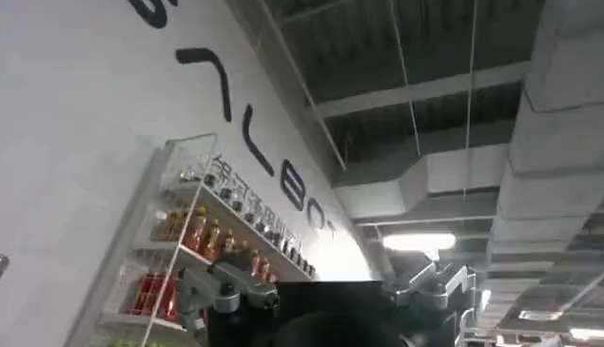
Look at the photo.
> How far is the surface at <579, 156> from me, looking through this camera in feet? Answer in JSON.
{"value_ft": 5.0}
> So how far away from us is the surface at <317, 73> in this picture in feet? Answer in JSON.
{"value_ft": 6.3}
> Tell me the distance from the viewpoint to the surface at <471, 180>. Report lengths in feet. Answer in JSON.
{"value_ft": 6.7}
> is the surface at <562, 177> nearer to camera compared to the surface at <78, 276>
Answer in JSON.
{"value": false}
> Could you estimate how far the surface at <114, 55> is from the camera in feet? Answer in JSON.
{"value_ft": 2.4}
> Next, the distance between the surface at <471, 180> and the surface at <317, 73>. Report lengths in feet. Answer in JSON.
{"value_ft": 4.0}
